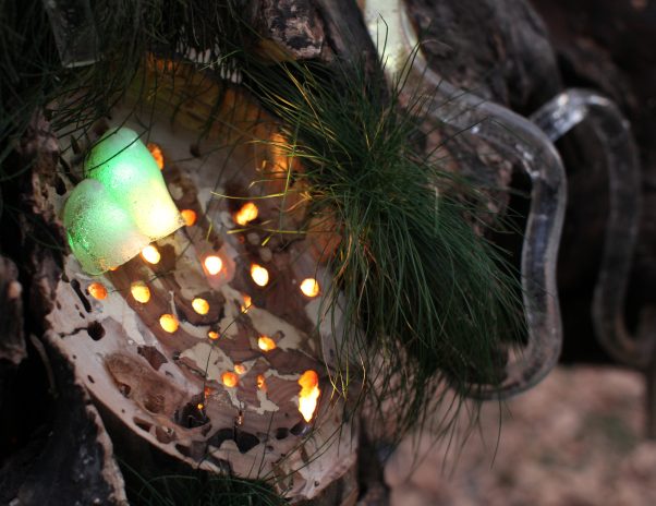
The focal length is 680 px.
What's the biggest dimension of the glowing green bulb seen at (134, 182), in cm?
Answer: It measures roughly 6.1cm.
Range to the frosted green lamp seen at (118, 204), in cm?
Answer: The depth is 34.9cm.
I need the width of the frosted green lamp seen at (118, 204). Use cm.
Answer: Looks like 5.9cm.
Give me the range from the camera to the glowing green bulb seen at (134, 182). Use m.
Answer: 0.349m from the camera.
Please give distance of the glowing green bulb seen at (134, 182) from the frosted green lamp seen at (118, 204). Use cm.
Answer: Roughly 1.4cm.
